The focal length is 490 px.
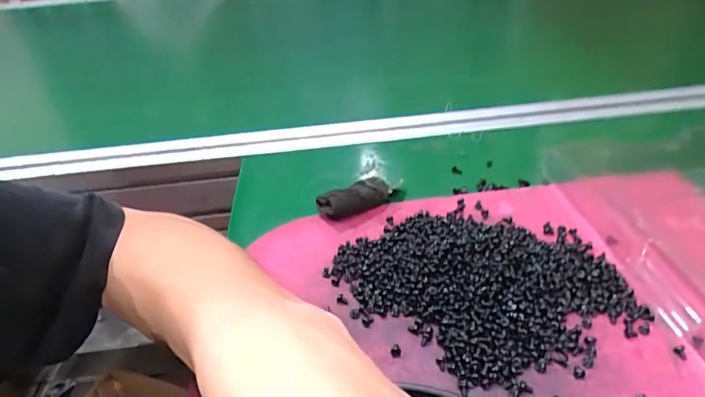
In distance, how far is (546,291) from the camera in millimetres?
259

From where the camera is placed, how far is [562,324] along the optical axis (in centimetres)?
24.8

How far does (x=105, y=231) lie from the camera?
0.962ft

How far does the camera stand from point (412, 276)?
273 millimetres

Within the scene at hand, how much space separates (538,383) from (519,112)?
0.280 meters

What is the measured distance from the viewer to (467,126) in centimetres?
42.9

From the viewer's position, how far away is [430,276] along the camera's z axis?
0.268 metres

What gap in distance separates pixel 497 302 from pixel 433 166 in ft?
0.504

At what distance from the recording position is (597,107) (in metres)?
0.441

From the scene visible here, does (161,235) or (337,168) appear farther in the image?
(337,168)

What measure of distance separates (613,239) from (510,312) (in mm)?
94

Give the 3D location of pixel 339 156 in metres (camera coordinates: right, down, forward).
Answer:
(-0.011, -0.035, 0.407)

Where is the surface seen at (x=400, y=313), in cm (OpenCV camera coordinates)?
(2.6, 6.2, 26.2)

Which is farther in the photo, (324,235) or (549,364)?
(324,235)

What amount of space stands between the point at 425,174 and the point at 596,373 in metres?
0.194

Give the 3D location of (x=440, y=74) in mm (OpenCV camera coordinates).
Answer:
(97, -136, 536)

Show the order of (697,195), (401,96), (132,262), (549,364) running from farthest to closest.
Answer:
1. (401,96)
2. (697,195)
3. (132,262)
4. (549,364)

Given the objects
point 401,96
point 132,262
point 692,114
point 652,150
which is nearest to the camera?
point 132,262

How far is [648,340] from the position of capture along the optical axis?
240 mm

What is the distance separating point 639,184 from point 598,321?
12.5 centimetres

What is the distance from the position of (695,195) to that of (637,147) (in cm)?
5.8

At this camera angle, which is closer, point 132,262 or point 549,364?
point 549,364

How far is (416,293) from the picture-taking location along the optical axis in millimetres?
265
